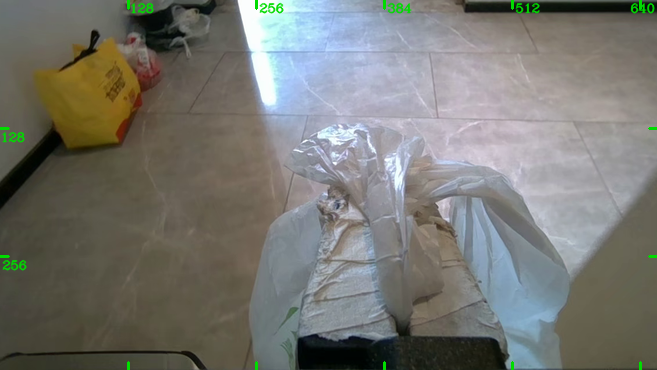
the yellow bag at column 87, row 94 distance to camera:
109.1 centimetres
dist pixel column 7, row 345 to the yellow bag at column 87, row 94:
65.5 centimetres
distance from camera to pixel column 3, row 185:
107.7 centimetres
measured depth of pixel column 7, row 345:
79.5 centimetres
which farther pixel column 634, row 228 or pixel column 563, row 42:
Pixel column 563, row 42
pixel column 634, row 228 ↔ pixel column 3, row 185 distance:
138.4 centimetres
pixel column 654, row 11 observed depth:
159.8 centimetres
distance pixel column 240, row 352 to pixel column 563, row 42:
160.9 centimetres
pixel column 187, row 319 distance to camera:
80.1 centimetres
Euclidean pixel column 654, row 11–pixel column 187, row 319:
219.7 centimetres
